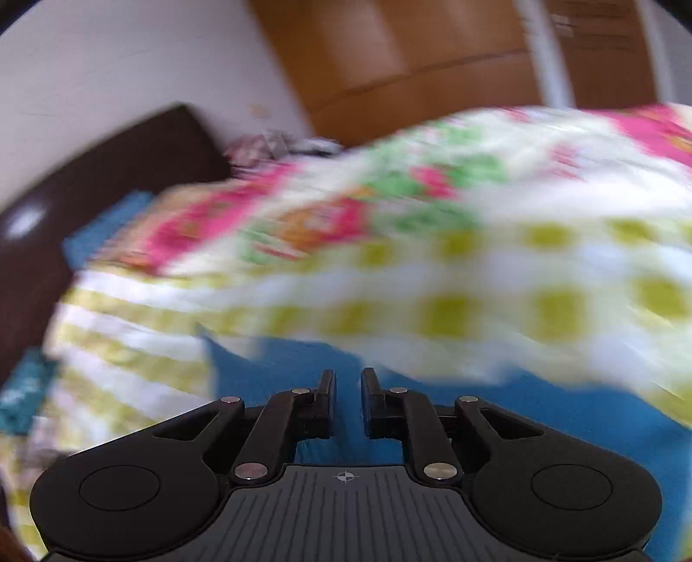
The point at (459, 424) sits 81 mm from the camera.
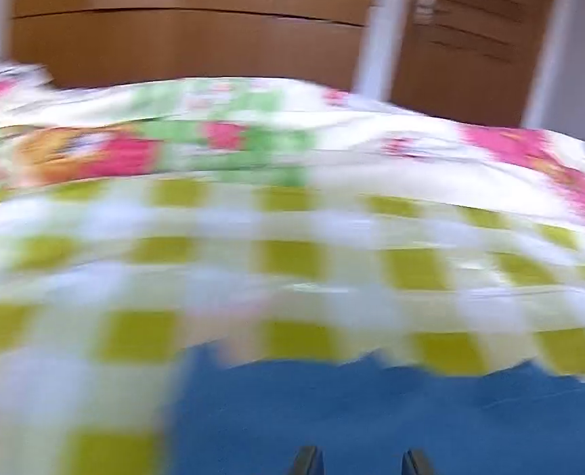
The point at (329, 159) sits 611 mm from the camera.
